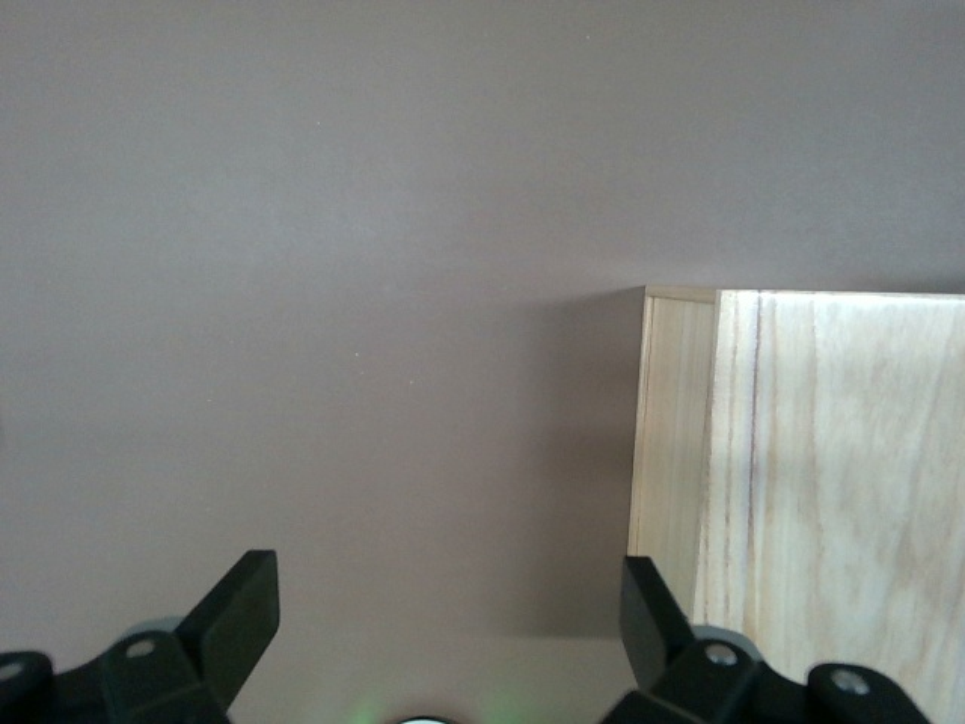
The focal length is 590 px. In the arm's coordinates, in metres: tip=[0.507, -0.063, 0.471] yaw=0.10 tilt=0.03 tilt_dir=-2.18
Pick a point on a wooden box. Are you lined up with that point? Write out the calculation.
Wooden box: at (799, 512)
Going straight down, the gripper lands at: (485, 378)
Error right in the picture ≈ 0.240 m
Error up in the picture ≈ -0.079 m
Picture right, in the arm's axes = (cos(yaw), sin(yaw)) = (cos(0.10), sin(0.10)) = (0.995, 0.100)
Picture up, in the arm's axes = (-sin(yaw), cos(yaw)) = (-0.100, 0.995)
Move = error right × picture right + error up × picture up = 0.240 × (0.995, 0.100) + (-0.079) × (-0.100, 0.995) = (0.247, -0.055) m
Target = tip + move = (0.507, -0.063) + (0.247, -0.055) = (0.754, -0.118) m
Length of the move = √(0.247² + (-0.055)²) = 0.253 m
Lined up (within 0.02 m)? 0.253 ≥ 0.02, so no
